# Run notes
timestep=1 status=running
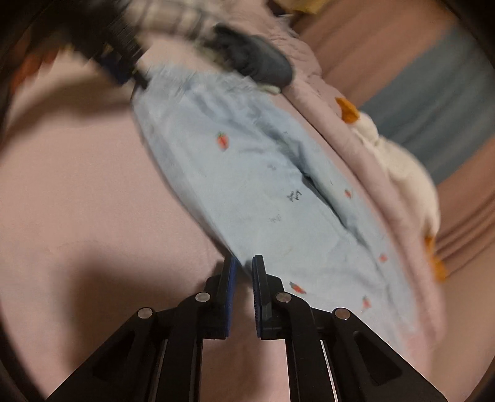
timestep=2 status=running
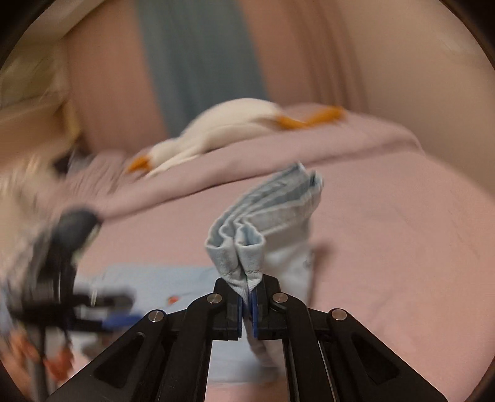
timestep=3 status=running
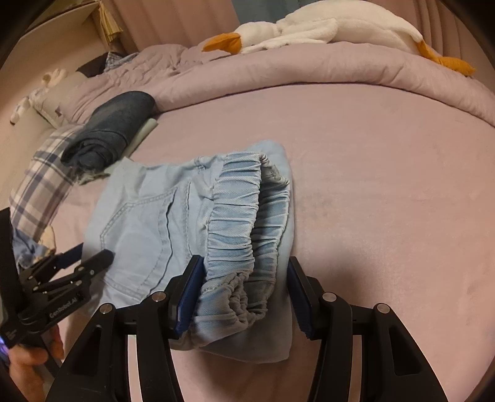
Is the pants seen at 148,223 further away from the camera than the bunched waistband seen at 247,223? Yes.
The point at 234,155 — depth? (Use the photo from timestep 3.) It's roughly 12 centimetres from the lens.
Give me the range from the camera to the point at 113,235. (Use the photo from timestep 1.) 11 centimetres from the camera.
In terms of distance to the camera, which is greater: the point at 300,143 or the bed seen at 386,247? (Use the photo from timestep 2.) The point at 300,143 lies farther out.
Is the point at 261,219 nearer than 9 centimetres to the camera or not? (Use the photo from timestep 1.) No.
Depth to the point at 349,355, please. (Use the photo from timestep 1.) About 4 centimetres.
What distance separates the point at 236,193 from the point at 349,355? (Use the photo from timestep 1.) That's roughly 15 centimetres.
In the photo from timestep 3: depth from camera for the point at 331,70 The point at 331,70 sits about 27 centimetres away.
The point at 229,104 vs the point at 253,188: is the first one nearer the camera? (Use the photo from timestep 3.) No.
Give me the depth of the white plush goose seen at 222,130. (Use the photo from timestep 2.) It's roughly 63 centimetres from the lens.
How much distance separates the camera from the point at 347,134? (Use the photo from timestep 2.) 49 centimetres from the camera.
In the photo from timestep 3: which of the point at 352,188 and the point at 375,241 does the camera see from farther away The point at 352,188, it's more distant.
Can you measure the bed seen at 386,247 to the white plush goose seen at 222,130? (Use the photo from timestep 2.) About 61 centimetres apart.
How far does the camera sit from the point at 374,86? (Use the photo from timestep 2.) Close to 87 centimetres.
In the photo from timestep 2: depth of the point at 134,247 Roughly 41 centimetres from the viewpoint.
